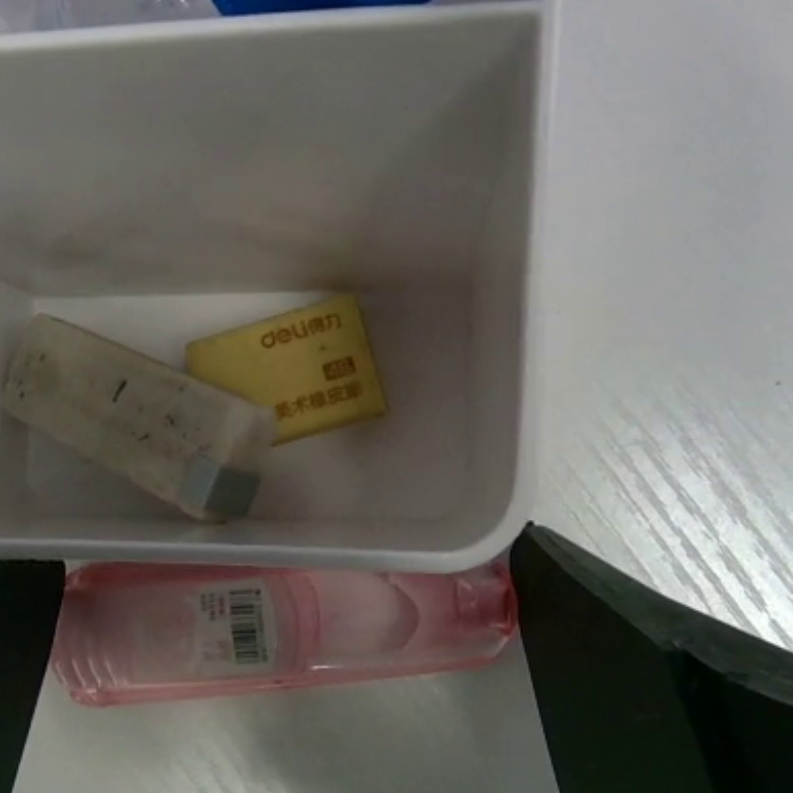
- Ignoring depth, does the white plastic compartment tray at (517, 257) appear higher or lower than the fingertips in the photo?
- higher
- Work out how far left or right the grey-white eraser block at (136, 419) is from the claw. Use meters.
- left 0.024 m
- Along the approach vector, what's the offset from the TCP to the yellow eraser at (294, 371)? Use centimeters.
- approximately 1.9 cm
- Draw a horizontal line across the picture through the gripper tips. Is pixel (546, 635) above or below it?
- below
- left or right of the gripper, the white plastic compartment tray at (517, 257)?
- right
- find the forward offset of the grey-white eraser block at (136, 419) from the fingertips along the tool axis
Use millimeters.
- approximately 8 mm
